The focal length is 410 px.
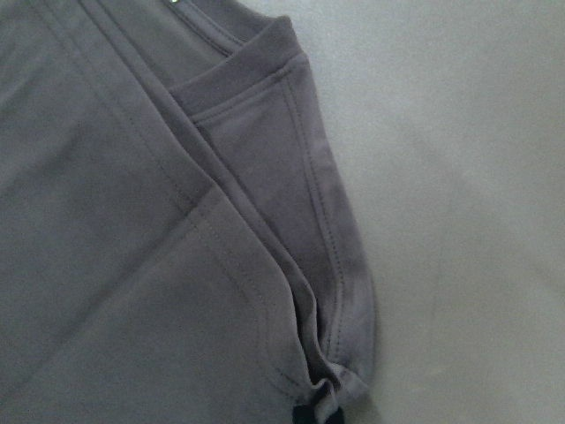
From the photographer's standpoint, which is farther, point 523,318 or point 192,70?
point 192,70

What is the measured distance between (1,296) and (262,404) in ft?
0.45

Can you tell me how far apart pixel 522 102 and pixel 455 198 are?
47 mm

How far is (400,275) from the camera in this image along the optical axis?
0.17m

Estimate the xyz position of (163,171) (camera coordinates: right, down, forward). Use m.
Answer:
(-0.055, -0.018, 0.186)

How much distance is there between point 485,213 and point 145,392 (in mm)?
164

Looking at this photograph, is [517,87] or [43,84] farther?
[43,84]

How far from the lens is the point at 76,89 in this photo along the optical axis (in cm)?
19.6

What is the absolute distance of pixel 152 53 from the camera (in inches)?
7.52

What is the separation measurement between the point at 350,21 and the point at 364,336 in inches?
5.30

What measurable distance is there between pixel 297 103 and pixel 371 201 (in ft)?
0.17

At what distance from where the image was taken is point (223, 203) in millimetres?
180

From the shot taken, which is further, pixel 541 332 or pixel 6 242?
pixel 6 242

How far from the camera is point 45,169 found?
0.645ft

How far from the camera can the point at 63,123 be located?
19.7 cm

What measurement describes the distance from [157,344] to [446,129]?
0.15 m

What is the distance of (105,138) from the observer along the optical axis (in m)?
0.19

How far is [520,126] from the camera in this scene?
6.45 inches

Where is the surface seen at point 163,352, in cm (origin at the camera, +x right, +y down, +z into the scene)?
(-5.3, 6.2, 18.0)

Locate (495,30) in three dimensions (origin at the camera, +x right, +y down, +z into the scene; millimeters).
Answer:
(88, -74, 168)

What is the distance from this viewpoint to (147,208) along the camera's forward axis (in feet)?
0.61
